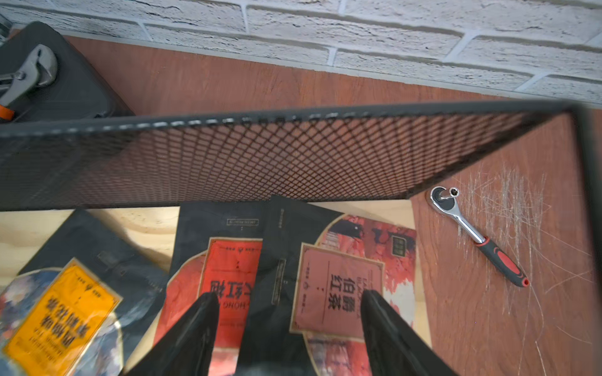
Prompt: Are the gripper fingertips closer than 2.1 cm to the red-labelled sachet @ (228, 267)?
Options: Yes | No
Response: No

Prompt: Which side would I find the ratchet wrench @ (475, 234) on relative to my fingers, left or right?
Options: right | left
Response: right

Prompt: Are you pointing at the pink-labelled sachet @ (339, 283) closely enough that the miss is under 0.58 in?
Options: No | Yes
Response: No

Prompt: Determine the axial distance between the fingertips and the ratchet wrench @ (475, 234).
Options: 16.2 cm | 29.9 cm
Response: 16.2 cm

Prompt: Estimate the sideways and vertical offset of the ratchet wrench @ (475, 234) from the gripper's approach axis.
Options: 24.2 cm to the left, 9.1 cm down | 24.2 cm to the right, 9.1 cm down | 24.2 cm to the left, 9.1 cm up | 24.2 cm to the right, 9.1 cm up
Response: 24.2 cm to the right, 9.1 cm down

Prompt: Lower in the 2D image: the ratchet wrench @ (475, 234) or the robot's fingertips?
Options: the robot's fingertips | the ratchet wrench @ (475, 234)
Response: the robot's fingertips

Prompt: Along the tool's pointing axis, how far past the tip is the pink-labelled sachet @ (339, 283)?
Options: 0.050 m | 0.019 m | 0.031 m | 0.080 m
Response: 0.019 m

